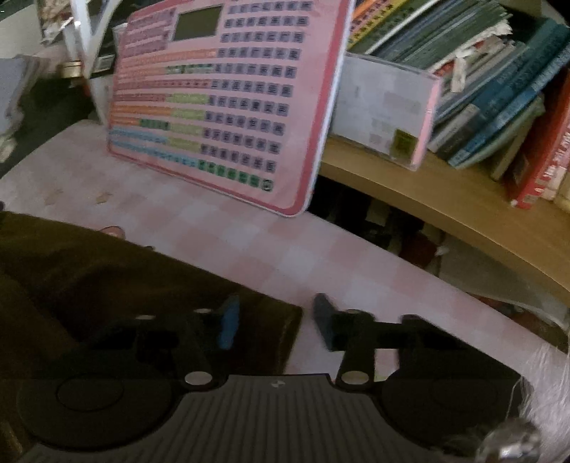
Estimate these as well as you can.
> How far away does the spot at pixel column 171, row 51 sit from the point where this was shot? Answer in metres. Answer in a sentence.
The distance between the camera and the spot at pixel column 171, row 51 comes out to 0.221 m.
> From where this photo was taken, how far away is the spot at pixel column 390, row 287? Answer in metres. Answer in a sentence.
Seen from the camera, the spot at pixel column 390, row 287 lies at a depth of 0.175 m.
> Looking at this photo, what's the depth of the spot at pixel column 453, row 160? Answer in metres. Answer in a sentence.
The spot at pixel column 453, row 160 appears at a camera distance of 0.203 m.
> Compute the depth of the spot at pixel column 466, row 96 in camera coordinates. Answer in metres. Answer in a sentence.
The spot at pixel column 466, row 96 has a depth from the camera of 0.162 m.
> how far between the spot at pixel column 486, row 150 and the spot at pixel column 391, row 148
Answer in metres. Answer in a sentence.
The straight-line distance between the spot at pixel column 486, row 150 and the spot at pixel column 391, row 148 is 0.092 m.
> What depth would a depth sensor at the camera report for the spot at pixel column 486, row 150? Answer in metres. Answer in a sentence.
The spot at pixel column 486, row 150 has a depth from the camera of 0.176 m.
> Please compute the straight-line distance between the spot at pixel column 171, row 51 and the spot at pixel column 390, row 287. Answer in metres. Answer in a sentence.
Measured point to point, the spot at pixel column 171, row 51 and the spot at pixel column 390, row 287 are 0.310 m apart.
